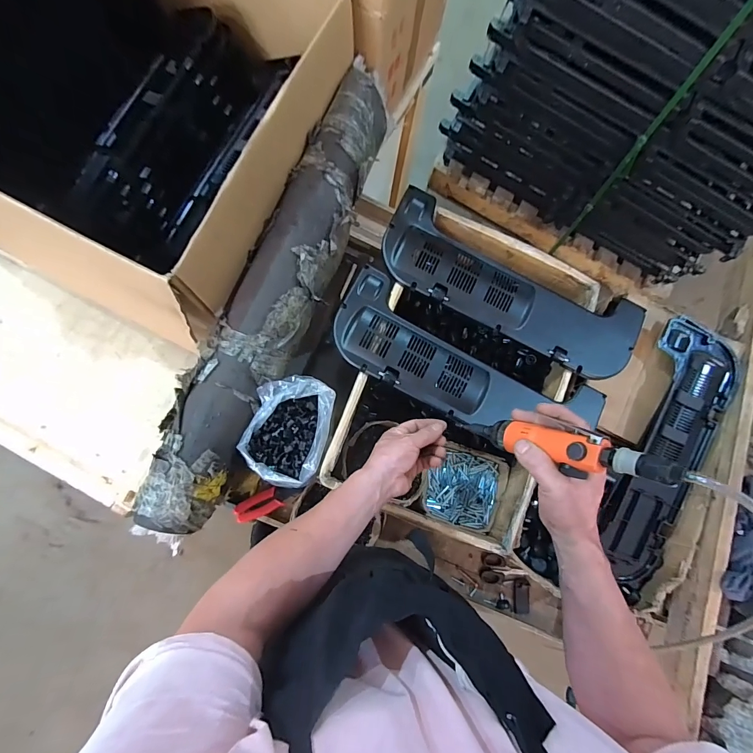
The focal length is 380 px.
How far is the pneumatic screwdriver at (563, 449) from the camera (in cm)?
44.2
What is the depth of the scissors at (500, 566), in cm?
84.2
